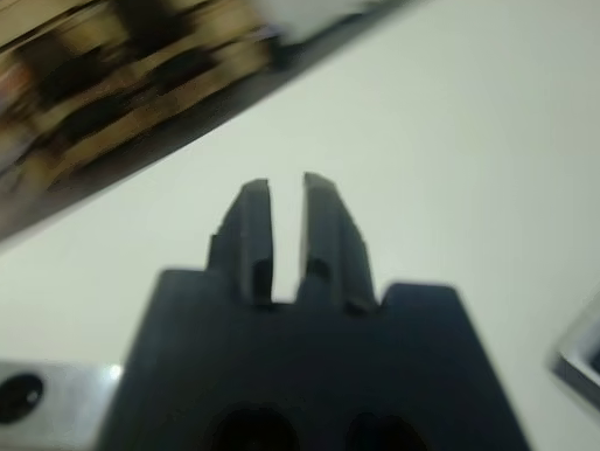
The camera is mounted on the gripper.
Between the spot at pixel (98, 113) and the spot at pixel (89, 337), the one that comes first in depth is the spot at pixel (89, 337).
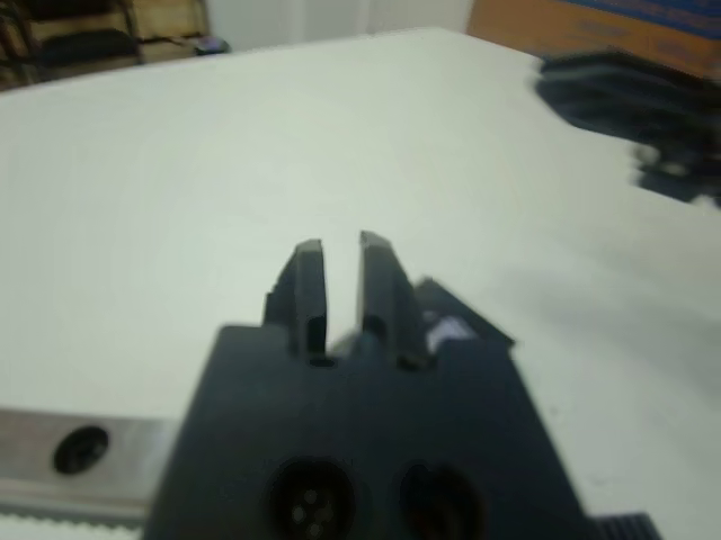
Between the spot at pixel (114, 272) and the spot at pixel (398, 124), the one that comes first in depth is the spot at pixel (114, 272).
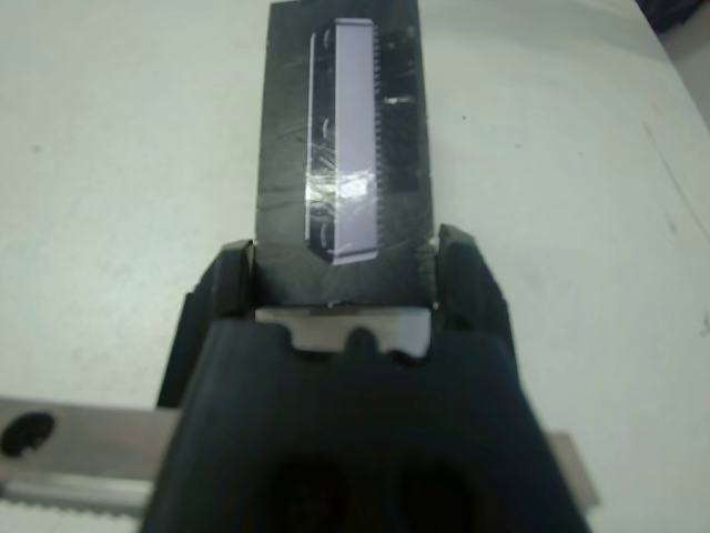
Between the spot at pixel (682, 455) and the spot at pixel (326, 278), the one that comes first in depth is the spot at pixel (326, 278).
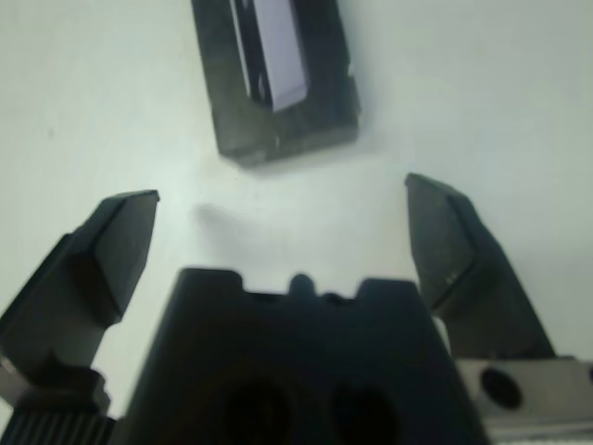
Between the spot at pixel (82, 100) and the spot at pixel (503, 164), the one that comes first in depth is the spot at pixel (503, 164).
